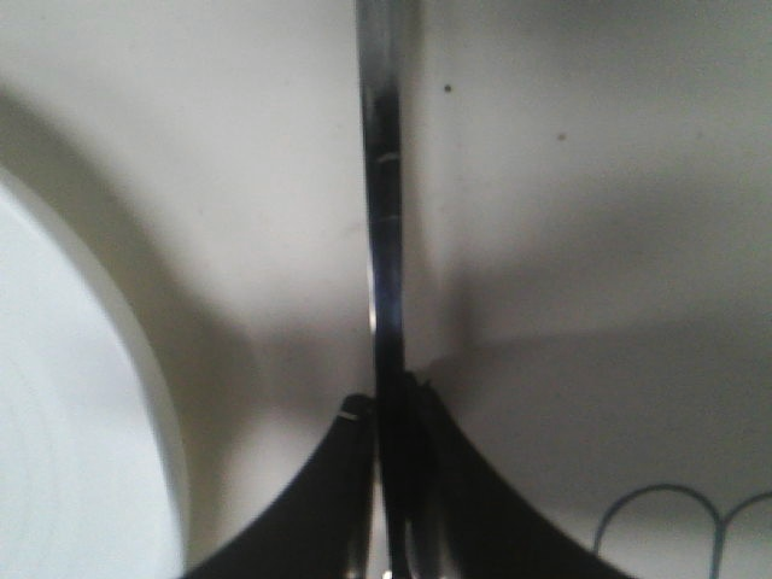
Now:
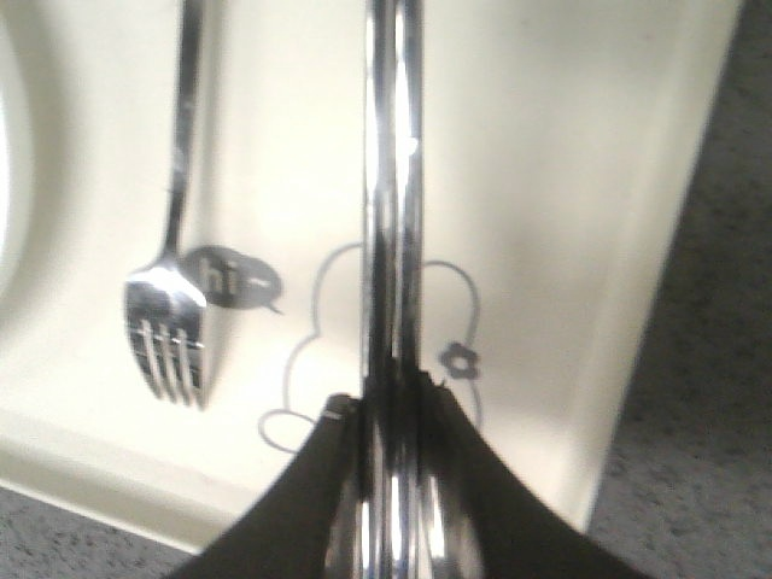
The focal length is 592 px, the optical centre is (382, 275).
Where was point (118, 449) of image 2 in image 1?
out of view
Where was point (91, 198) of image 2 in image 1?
[258, 485]
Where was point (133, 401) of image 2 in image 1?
out of view
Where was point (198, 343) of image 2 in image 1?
out of view
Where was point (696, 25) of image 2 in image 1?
out of view
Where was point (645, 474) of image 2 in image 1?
out of view
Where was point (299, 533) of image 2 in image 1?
on the gripper
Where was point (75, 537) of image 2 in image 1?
out of view
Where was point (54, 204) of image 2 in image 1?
[210, 500]
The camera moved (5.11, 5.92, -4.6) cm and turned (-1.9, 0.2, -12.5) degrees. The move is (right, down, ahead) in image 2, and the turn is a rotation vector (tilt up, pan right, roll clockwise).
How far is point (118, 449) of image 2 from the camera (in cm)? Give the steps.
Match in image 1: out of view, so can't triangulate
Depth by eye ≈ 19.9 cm
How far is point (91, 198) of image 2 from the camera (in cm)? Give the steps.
Match in image 1: (258, 485)
Lens distortion: small
Corrected for the turn = (258, 485) rotated by (1.9, -0.2, 12.5) degrees = (217, 432)
Disparity in y = 432 − 198 = 234 px
Pixels from centre = 432 − 275 = 157 px
Depth = (focal length × move down − pixels from centre × move ahead) / disparity = (592 × 5.92 − 157 × (-4.6)) / 234 = (3504.64 − (-722.2)) / 234 = 4226.84 / 234 = 18.1 cm
